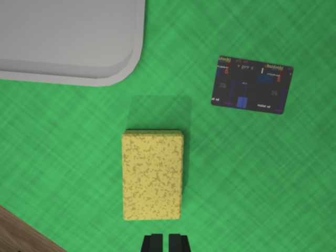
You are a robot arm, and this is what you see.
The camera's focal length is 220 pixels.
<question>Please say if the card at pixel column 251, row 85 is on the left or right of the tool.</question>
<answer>Looks like right.</answer>
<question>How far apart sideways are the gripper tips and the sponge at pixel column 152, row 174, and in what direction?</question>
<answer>My estimate is 1.4 cm left.</answer>
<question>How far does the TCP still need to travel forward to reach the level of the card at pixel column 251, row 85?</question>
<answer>Estimated 13.4 cm.</answer>
